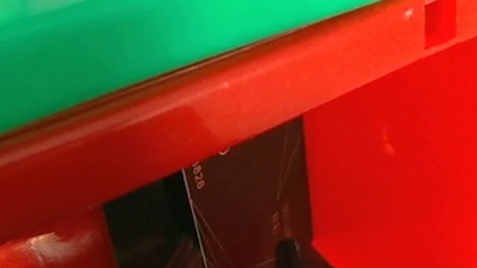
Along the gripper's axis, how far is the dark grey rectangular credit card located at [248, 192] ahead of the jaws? 0.014 m.
